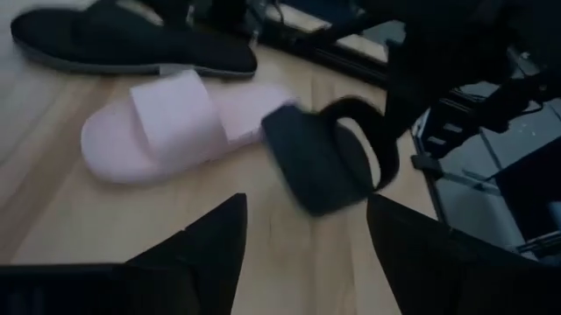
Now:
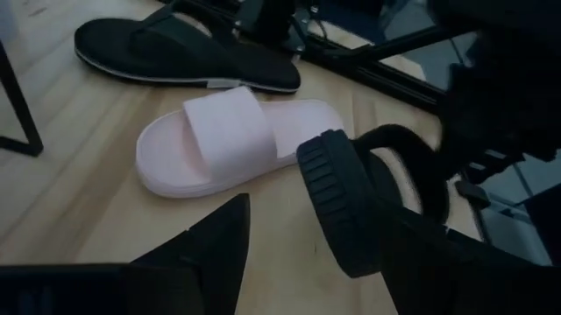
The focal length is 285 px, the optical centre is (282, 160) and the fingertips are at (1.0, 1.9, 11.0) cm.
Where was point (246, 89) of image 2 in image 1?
[193, 75]
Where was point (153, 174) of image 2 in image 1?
[100, 162]
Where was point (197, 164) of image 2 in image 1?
[146, 150]
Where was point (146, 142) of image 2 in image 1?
[91, 130]
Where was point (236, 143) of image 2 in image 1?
[183, 128]
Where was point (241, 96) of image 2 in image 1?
[188, 82]
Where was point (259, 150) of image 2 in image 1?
[208, 135]
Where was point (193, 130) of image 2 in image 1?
[140, 117]
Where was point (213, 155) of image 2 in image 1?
[161, 140]
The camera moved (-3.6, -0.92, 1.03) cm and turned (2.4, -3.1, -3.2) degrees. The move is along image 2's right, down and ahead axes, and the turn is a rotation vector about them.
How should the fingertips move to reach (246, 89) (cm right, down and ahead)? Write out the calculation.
Same point in image 1: (193, 75)
Lens distortion: small
Corrected for the turn = (193, 75) rotated by (-2.4, 3.1, 3.2) degrees = (215, 85)
Shift in x = 215 - 246 = -31 px
Pixels from centre = 215 - 282 = -67 px
Depth = (focal length * move right - pixels from centre * move ahead) / shift = (285 * (-3.6) - (-67) * 1.03) / (-31) = (-1026 - (-69.01)) / (-31) = -956.99 / (-31) = 30.9 cm
Right of the camera = (x - centre x) * depth / focal length = (246 - 282) * 30.9 / 285 = -3.9 cm
Down from the camera = (y - centre y) * depth / focal length = (89 - 160) * 30.9 / 285 = -7.7 cm
From the fingertips = (right, down, depth) - fingertips = (-3.9, -7.7, 30.9) - (1.0, 1.9, 11.0) = (-4.9, -9.6, 19.9) cm
Between the fingers? no
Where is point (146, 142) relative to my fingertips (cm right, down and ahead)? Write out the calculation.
Same point in image 1: (91, 130)
Lens distortion: small
Corrected for the turn = (91, 130) rotated by (-2.4, 3.1, 3.2) degrees = (115, 133)
Shift in x = 115 - 146 = -31 px
Pixels from centre = 115 - 282 = -167 px
Depth = (focal length * move right - pixels from centre * move ahead) / shift = (285 * (-3.6) - (-167) * 1.03) / (-31) = (-1026 - (-172.01)) / (-31) = -853.99 / (-31) = 27.5 cm
Right of the camera = (x - centre x) * depth / focal length = (146 - 282) * 27.5 / 285 = -13.1 cm
Down from the camera = (y - centre y) * depth / focal length = (142 - 160) * 27.5 / 285 = -1.7 cm
From the fingertips = (right, down, depth) - fingertips = (-13.1, -1.7, 27.5) - (1.0, 1.9, 11.0) = (-14.1, -3.6, 16.5) cm
Between the fingers? no
